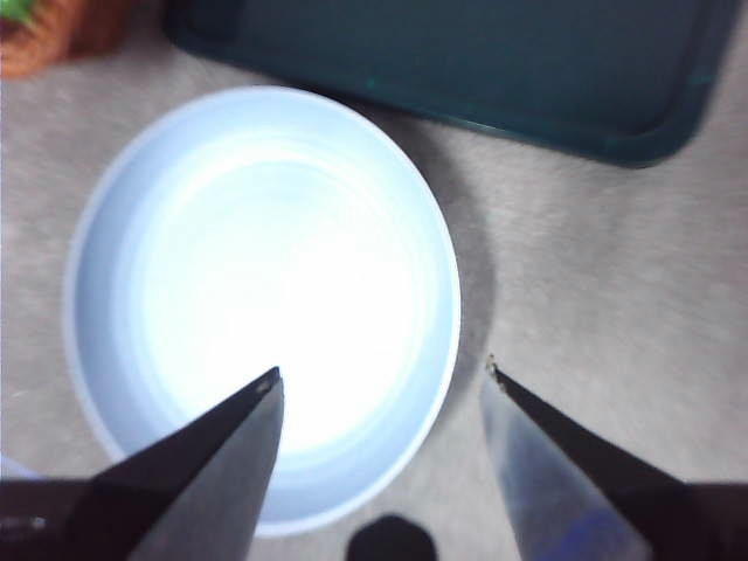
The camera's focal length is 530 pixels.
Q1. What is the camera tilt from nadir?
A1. 18 deg.

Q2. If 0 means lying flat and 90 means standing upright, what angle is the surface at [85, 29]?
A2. 60 deg.

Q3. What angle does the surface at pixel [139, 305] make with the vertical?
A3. 88 deg.

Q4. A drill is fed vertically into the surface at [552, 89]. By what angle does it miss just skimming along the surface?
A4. 89 deg.

